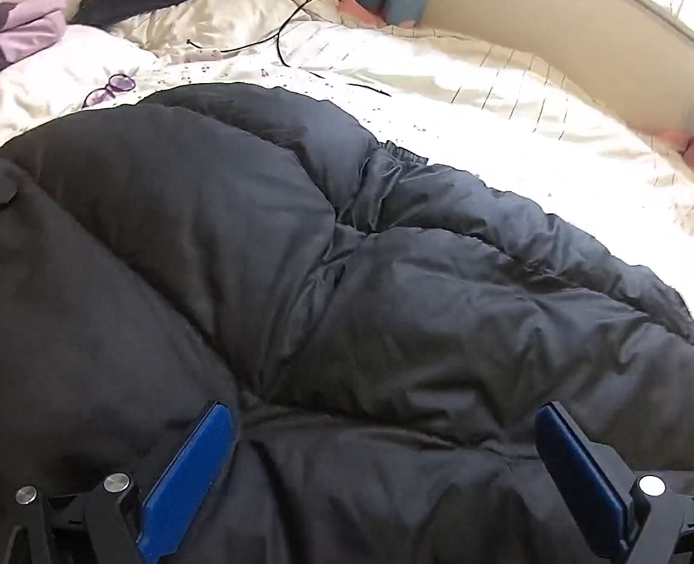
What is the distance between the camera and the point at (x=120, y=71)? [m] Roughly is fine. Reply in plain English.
0.49 m.
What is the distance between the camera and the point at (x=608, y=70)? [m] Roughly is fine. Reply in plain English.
0.83 m.
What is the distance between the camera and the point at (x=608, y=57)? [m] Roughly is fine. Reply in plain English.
0.81 m.
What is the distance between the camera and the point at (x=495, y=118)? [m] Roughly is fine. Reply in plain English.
0.67 m.
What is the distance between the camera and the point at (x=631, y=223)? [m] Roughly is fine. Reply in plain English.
0.50 m.
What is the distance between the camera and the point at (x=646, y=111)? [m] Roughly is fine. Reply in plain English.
0.85 m.
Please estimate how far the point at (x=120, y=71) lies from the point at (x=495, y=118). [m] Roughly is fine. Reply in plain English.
Somewhere around 0.72 m.
